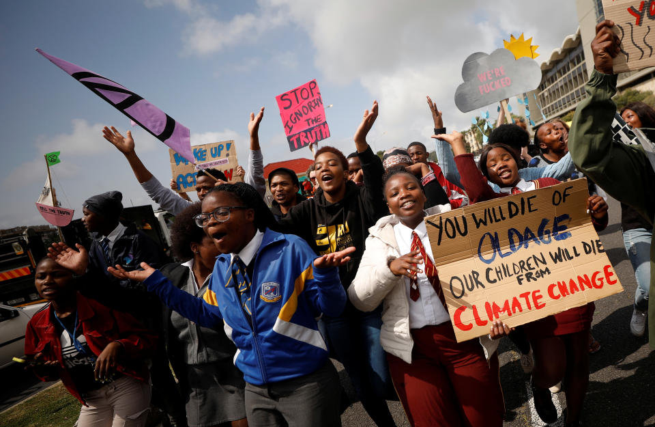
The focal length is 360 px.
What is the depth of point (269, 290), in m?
1.985
